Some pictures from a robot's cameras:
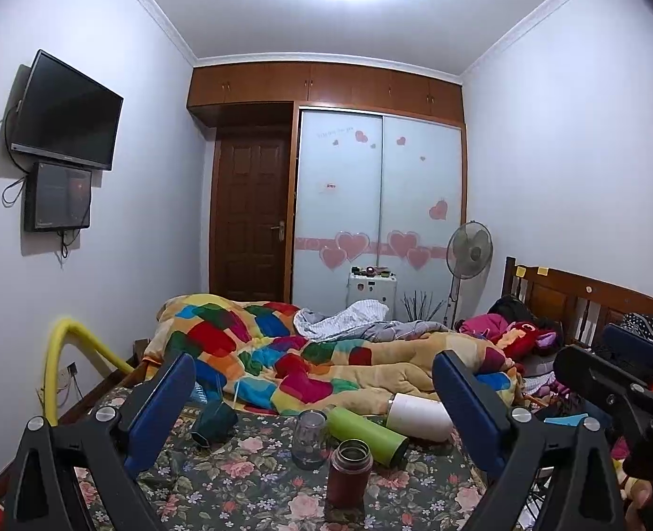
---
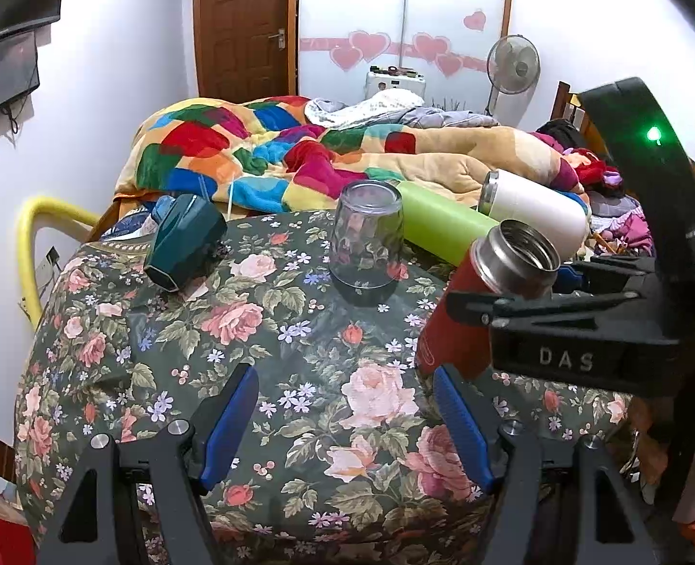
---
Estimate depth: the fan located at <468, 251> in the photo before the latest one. 1910 mm, roughly.
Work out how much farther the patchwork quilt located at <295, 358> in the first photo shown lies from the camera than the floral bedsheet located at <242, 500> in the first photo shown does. 605 mm farther.
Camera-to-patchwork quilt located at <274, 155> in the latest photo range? Maybe 720 mm.
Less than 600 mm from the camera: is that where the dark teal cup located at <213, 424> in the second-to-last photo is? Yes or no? yes
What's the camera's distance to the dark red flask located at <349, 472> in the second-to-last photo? It's 315 mm away.
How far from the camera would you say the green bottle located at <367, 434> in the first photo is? It's roughly 455 mm from the lens.
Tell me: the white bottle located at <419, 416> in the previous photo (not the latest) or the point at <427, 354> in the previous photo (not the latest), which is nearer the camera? Going with the white bottle located at <419, 416> in the previous photo (not the latest).
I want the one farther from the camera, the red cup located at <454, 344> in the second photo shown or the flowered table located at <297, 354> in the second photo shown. The flowered table is further.
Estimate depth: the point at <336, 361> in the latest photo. Maybe 233 mm.
